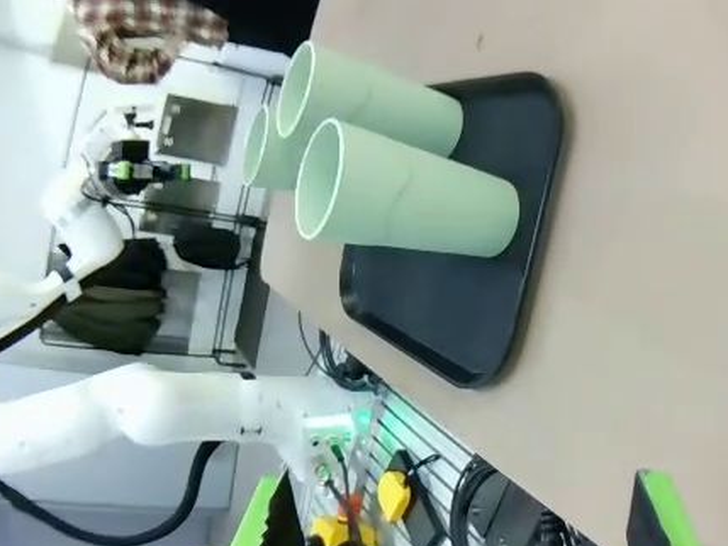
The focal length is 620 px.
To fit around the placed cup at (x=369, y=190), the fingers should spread 72 mm.
